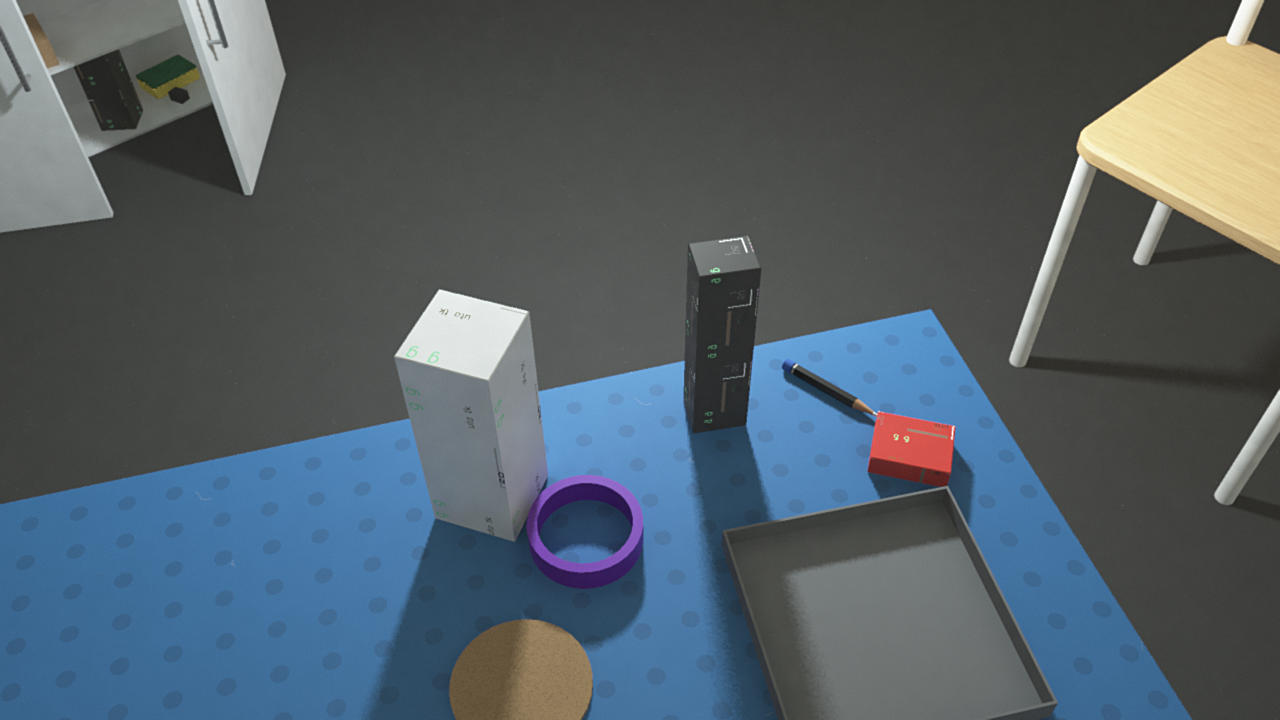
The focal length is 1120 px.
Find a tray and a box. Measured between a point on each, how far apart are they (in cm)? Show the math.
Tray: pixel (883, 616), depth ≈ 85.0 cm
Box: pixel (720, 332), depth ≈ 88.6 cm
Offset in the image plane ≈ 24.7 cm
Depth offset = 88.6 − 85.0 = 3.6 cm
Total distance = √(offset in the image plane² + depth offset²) = √(24.7² + 3.6²) = 25.0 cm
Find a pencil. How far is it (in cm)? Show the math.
Position in the image: (825, 386)
Edge pixels: (783, 362), (876, 415)
Apparent span = √((876 − 783)² + (415 − 362)²) = 107 px
True span ≈ 9.6 cm
Distance = focal length × true span / apparent span = 1120 × 9.6 / 107 = 100.5 cm
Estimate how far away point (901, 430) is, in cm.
94.8
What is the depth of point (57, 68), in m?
2.19
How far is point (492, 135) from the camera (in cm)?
236.2
